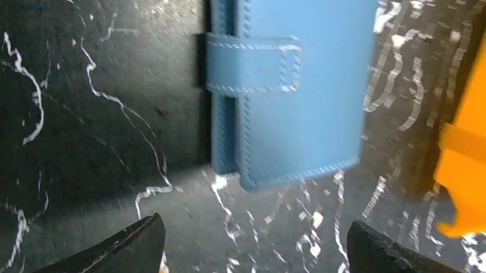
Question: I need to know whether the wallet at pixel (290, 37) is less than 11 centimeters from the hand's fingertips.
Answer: yes

